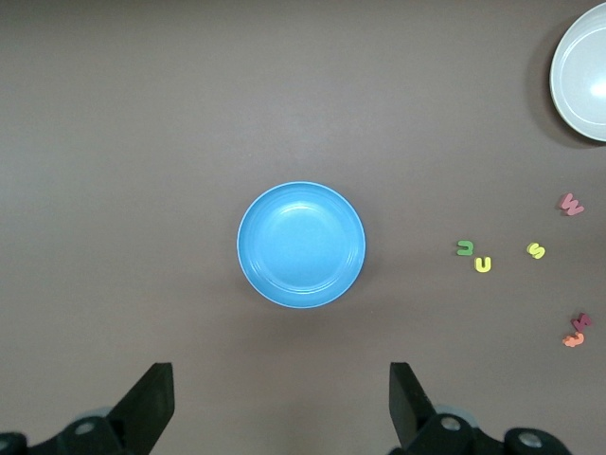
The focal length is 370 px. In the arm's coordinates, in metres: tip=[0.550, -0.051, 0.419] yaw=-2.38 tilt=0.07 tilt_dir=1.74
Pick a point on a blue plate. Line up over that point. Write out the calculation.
Blue plate: at (302, 245)
Spot straight below the gripper: (309, 232)
Gap right in the picture ≈ -0.012 m
Gap up in the picture ≈ -0.020 m
Picture right, in the arm's axes = (cos(yaw), sin(yaw)) = (cos(-2.38), sin(-2.38)) = (-0.724, -0.690)
Picture up, in the arm's axes = (-sin(yaw), cos(yaw)) = (0.690, -0.724)
Move = gap right × picture right + gap up × picture up = -0.012 × (-0.724, -0.690) + (-0.020) × (0.690, -0.724) = (-0.005, 0.023) m
Goal = tip + move = (0.550, -0.051) + (-0.005, 0.023) = (0.545, -0.028) m
Distance to move = √((-0.005)² + 0.023²) = 0.024 m
Lined up before moving (within 0.02 m)? 0.024 ≥ 0.02, so no
